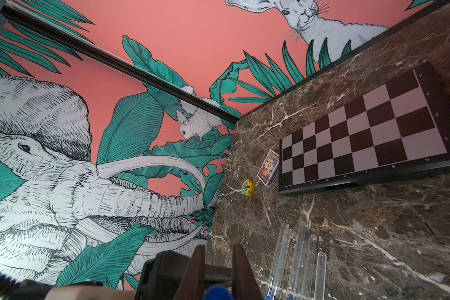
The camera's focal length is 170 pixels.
The remaining forward travel before the fingers are even with the chessboard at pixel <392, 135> is 17.4 cm.
In the camera picture, the vertical way to aim at the stray tube at pixel <322, 257> is down.
The left/right displacement of the stray tube at pixel <322, 257> relative to the tool tip is 19.0 cm right.
With respect to the fingers, the chessboard is located on the right.
Along the gripper's pointing direction, the stray tube at pixel <322, 257> lies ahead of the fingertips by 13.7 cm.
